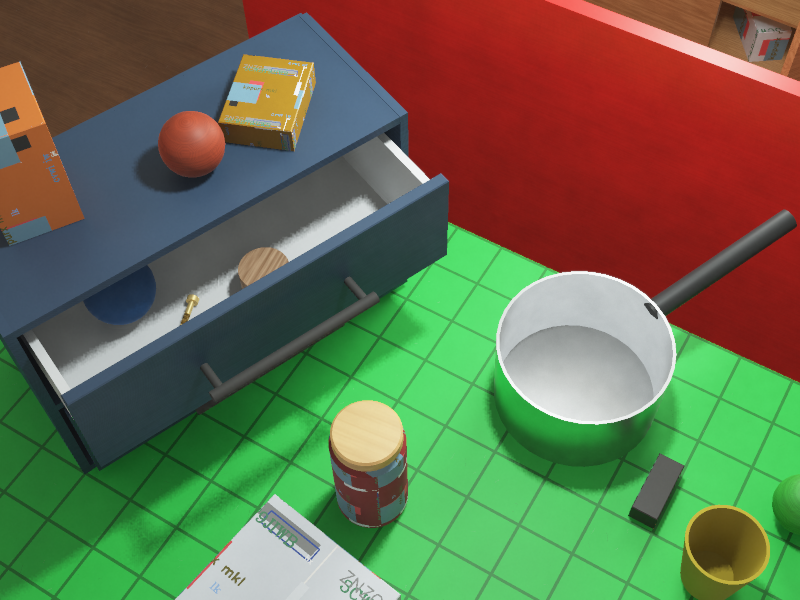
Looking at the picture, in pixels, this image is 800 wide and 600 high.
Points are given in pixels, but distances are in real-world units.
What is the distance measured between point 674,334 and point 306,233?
40.3 centimetres

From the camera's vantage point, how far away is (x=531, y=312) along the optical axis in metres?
1.14

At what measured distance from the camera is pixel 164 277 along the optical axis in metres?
1.07

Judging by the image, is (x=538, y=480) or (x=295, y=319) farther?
(x=538, y=480)

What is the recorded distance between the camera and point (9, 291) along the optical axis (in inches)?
35.97

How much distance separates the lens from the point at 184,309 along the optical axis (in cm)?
104.5

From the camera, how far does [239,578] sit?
97.8cm

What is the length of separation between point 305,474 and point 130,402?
0.780 feet

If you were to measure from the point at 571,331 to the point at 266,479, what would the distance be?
35.2cm

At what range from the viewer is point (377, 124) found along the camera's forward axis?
3.306 feet

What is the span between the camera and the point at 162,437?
44.19 inches

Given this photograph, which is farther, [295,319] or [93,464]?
[93,464]

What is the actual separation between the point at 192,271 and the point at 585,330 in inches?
16.26

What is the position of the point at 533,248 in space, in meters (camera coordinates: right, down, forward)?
(0.188, -0.072, 1.574)

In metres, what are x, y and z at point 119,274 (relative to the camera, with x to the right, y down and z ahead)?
(-0.232, -0.021, 0.923)

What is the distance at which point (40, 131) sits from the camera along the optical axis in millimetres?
858
